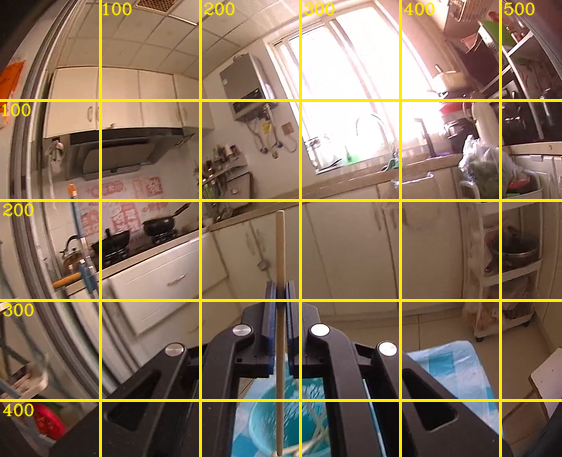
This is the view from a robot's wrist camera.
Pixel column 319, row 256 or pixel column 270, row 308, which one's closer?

pixel column 270, row 308

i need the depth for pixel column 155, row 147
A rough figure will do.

1374 mm

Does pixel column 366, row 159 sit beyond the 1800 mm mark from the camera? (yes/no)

no

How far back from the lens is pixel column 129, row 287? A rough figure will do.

870 mm

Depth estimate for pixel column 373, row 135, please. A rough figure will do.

1312 mm

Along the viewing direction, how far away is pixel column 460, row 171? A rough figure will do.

650 mm

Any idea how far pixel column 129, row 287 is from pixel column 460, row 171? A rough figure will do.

1627 mm

